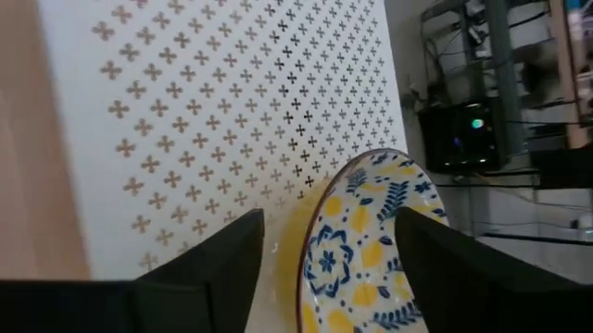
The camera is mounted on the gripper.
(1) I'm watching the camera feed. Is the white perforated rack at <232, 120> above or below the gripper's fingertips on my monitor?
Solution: above
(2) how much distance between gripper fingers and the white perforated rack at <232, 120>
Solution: 0.087 meters
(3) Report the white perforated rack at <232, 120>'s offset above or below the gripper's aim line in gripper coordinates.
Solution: up 0.022 meters
